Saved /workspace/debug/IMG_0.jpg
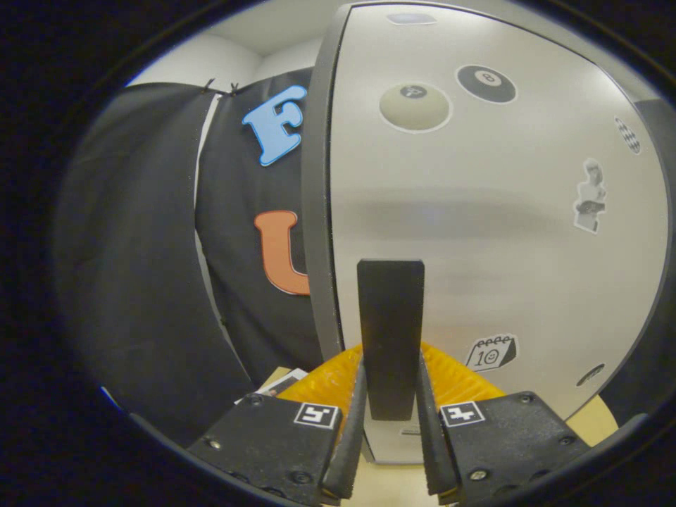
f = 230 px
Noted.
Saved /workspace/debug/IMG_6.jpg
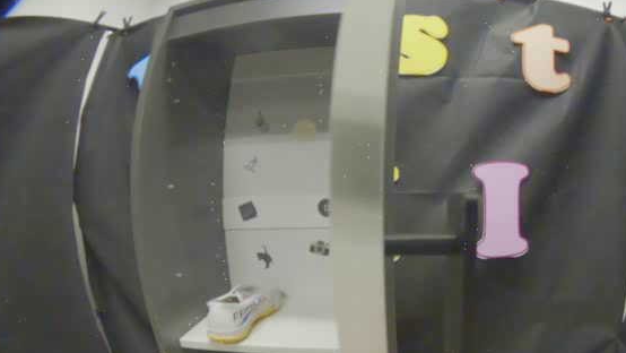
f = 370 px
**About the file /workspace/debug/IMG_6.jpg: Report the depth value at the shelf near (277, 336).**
54.9 centimeters

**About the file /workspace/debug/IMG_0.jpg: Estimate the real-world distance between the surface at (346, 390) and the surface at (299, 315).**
69.1 centimeters

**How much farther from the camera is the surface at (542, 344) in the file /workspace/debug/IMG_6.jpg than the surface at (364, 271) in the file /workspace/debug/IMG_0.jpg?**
69.1 centimeters

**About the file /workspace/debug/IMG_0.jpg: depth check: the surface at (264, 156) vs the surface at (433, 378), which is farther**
the surface at (264, 156)

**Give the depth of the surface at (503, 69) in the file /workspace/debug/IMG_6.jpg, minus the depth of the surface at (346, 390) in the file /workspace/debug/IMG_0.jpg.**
81.0 centimeters

